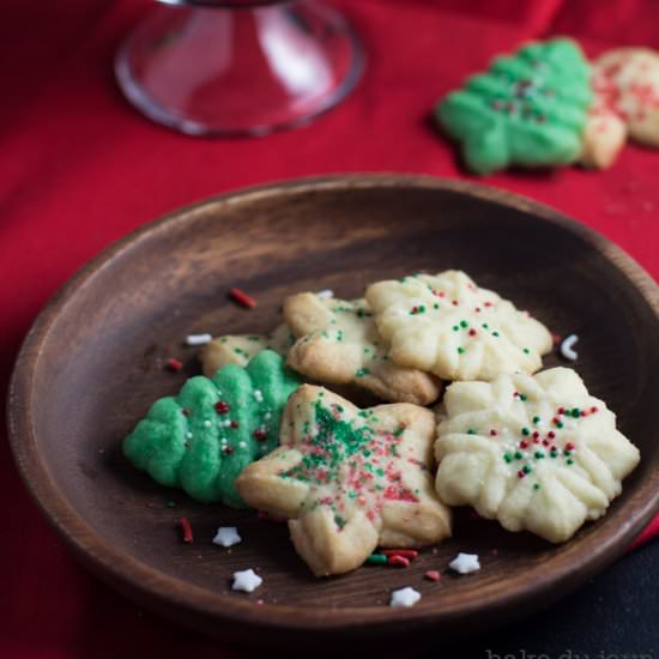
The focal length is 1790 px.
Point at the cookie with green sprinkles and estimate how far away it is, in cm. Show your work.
Position in the image: (349, 481)
Endpoints: (248, 466), (449, 512)
Span in pixels = √((449 − 248)² + (512 − 466)²) = 206 px
True span ≈ 4.1 cm
Depth = focal length × true span / span in pixels = 1790 × 4.1 / 206 = 35.6 cm
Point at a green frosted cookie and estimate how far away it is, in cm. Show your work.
Position in the image: (213, 428)
Endpoints: (150, 473), (291, 372)
Span in pixels = √((291 − 150)² + (473 − 372)²) = 173 px
True span ≈ 3.6 cm
Depth = focal length × true span / span in pixels = 1790 × 3.6 / 173 = 37.2 cm
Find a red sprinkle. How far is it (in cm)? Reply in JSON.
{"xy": [400, 552], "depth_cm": 35.6}
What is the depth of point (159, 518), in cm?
36.9
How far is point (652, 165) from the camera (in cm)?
49.6
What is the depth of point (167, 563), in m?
0.36
